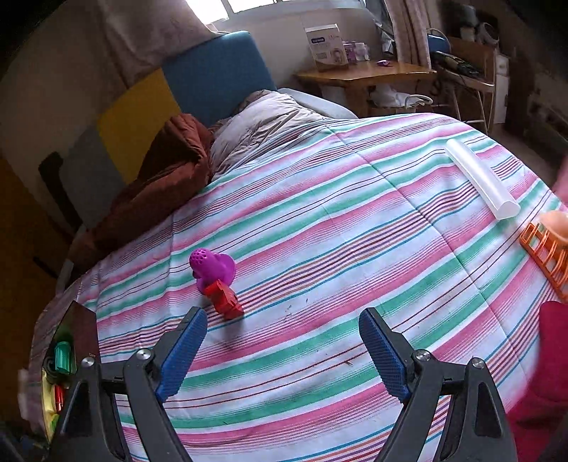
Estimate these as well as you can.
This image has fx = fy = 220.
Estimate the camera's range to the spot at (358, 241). Close to 22.1 cm.
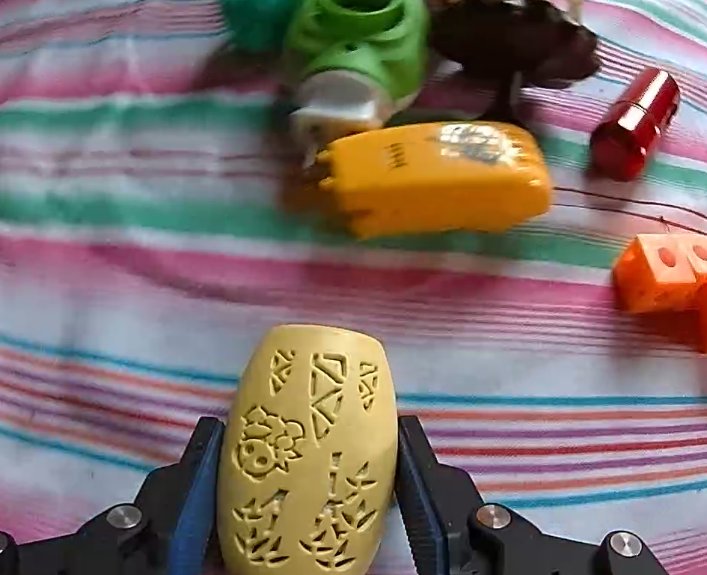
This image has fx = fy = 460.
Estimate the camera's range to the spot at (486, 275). Close to 15.0 cm.
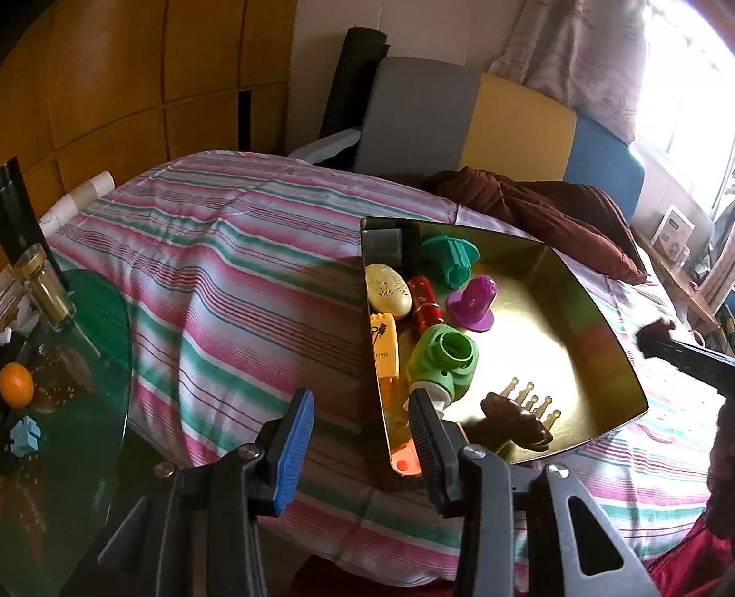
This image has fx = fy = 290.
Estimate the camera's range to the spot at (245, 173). Close to 53.1 cm.
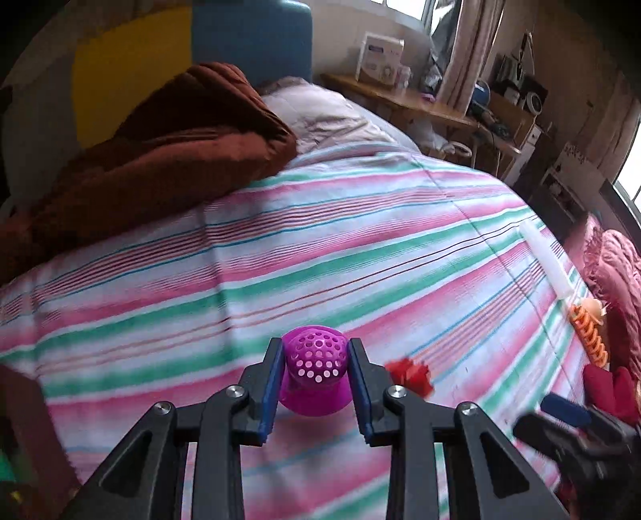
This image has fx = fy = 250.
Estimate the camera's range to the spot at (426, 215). Close to 28.5 cm.
